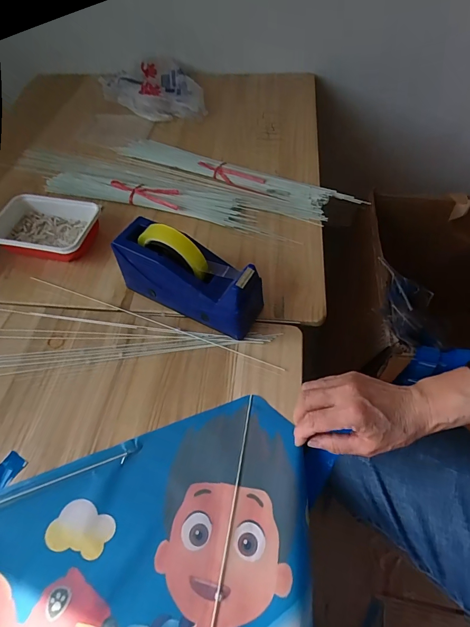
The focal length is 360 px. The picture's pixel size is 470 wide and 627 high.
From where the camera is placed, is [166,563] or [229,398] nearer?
[166,563]

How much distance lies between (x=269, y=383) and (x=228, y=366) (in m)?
0.06

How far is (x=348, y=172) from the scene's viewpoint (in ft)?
3.72

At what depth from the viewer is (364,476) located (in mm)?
410

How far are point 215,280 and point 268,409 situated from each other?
172mm

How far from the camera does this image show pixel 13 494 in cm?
39.7

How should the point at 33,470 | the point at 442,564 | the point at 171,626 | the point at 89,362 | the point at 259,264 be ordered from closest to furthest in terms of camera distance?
the point at 171,626, the point at 442,564, the point at 33,470, the point at 89,362, the point at 259,264

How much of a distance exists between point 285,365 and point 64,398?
11.44 inches

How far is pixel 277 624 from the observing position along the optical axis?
1.072ft

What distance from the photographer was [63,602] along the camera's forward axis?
343 millimetres

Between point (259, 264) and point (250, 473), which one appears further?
point (259, 264)

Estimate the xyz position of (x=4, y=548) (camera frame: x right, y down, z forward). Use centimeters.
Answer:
(-23.7, 24.1, 37.1)

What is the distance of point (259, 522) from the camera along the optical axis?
37.4 centimetres

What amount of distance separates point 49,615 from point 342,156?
115.4 cm

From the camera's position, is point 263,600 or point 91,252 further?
point 91,252

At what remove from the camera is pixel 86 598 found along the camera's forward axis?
1.132 ft

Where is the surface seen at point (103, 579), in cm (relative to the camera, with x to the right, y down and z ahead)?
(-12.9, 26.0, 35.3)

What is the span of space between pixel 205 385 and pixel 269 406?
0.09 meters

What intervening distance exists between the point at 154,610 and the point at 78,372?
0.925ft

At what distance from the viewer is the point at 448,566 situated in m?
0.37

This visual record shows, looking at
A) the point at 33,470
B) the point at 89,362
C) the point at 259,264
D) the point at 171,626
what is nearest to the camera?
the point at 171,626

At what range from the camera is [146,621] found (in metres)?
0.33

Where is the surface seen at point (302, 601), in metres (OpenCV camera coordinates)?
(0.064, 0.273, 0.342)
